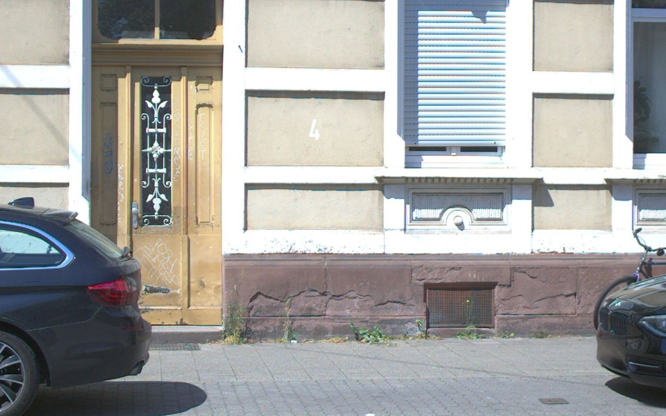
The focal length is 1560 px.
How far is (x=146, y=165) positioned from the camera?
15.6 metres

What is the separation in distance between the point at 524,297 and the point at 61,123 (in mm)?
4884

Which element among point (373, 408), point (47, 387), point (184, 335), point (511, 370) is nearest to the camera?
point (47, 387)

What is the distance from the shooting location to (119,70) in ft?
50.9

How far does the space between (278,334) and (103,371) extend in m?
4.86

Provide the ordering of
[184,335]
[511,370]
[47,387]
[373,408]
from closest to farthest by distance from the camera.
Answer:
[47,387] → [373,408] → [511,370] → [184,335]

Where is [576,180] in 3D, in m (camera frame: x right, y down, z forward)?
(2.46, -0.28, 15.78)

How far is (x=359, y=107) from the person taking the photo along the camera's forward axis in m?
15.5

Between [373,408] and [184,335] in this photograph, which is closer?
[373,408]

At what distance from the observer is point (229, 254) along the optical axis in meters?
15.6

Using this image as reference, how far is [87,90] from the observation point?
15214 mm

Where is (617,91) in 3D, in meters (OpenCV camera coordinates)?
(2.89, -1.17, 15.82)

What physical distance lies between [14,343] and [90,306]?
571mm

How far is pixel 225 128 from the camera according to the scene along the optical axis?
1566 cm

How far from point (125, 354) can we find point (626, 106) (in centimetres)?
715

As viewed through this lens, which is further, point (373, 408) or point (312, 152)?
point (312, 152)

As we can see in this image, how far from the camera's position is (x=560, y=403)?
38.7ft

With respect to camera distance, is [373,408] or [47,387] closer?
[47,387]

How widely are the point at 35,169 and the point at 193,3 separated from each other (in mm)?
6038

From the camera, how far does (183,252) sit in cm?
1562

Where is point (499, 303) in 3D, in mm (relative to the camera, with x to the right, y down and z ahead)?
(1665, 949, 15633)

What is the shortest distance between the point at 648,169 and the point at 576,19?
5.64ft

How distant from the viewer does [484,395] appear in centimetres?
1197
